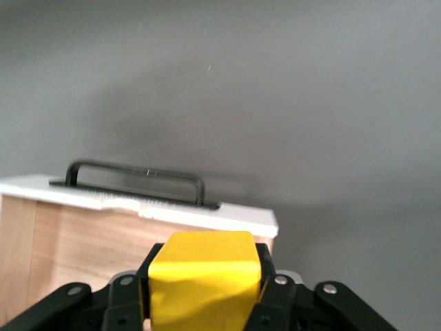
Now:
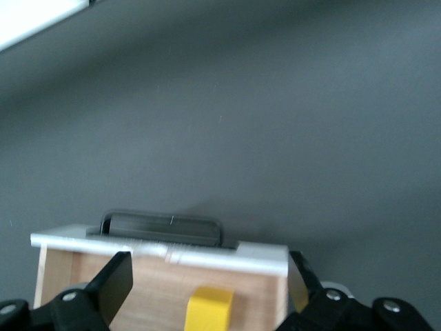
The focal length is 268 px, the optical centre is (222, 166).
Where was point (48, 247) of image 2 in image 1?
[5, 197]
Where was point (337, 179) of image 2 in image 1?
[331, 142]
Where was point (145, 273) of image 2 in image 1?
[116, 228]
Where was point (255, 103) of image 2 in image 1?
[251, 50]
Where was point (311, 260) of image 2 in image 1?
[294, 224]
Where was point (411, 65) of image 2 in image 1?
[428, 18]
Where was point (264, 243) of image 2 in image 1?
[248, 205]
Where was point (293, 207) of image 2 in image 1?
[282, 169]
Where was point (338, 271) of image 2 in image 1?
[321, 237]
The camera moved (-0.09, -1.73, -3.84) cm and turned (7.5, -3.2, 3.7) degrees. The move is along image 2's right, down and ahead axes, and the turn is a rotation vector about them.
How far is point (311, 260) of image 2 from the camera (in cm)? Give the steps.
In image 1: (294, 224)
Lens distortion: small
Corrected for the turn = (294, 224) rotated by (-7.5, 3.2, -3.7) degrees = (318, 258)
Disparity in x = 318 - 311 = 7 px, too small to triangulate
Estimated depth: about 45.1 cm
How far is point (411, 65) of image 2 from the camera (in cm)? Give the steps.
In image 1: (428, 18)
Lens distortion: small
Corrected for the turn = (428, 18) rotated by (-7.5, 3.2, -3.7) degrees = (429, 43)
Disparity in y = 43 - 65 = -22 px
Pixels from centre = 43 - 166 = -123 px
Depth = (focal length * move down - pixels from centre * move ahead) / disparity = (268 * (-1.73) - (-123) * (-3.84)) / (-22) = (-463.64 - 472.32) / (-22) = -935.96 / (-22) = 42.5 cm
